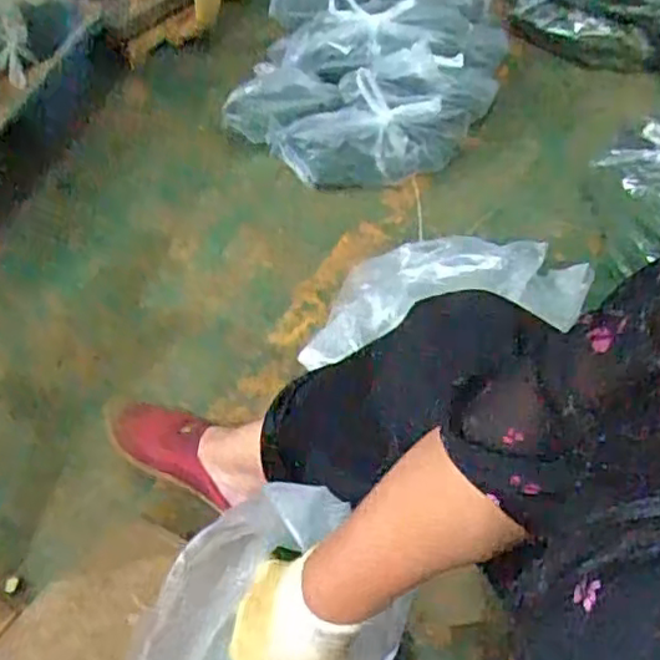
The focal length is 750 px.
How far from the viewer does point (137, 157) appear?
131.9cm

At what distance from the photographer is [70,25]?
51.01 inches

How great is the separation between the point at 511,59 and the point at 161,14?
0.716m

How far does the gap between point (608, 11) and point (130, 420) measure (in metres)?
1.304

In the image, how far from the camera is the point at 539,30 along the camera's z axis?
1617 millimetres

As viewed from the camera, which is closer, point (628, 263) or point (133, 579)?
point (133, 579)

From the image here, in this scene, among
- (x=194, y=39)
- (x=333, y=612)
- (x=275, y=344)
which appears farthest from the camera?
(x=194, y=39)

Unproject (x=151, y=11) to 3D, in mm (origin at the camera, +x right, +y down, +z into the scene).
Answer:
(-332, -593, 1420)

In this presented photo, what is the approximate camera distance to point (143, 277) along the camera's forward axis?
1104 mm

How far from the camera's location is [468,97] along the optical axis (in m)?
1.360

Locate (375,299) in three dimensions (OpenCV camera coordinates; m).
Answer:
(0.059, -0.039, 0.963)

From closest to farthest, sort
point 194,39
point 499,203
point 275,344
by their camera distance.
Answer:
1. point 275,344
2. point 499,203
3. point 194,39

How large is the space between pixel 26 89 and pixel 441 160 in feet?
2.197

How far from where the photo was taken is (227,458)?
0.830 meters

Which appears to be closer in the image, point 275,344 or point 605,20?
point 275,344

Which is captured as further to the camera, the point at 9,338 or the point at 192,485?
the point at 9,338

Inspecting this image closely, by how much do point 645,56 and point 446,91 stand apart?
0.640 m

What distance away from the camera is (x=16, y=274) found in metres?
1.067

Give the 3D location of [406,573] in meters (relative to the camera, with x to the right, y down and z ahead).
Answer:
(0.046, 0.144, 0.447)

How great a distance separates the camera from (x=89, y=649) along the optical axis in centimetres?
67.2

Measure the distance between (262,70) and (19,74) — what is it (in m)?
0.512

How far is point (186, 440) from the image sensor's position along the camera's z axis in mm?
872

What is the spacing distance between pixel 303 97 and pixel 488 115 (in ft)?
1.209
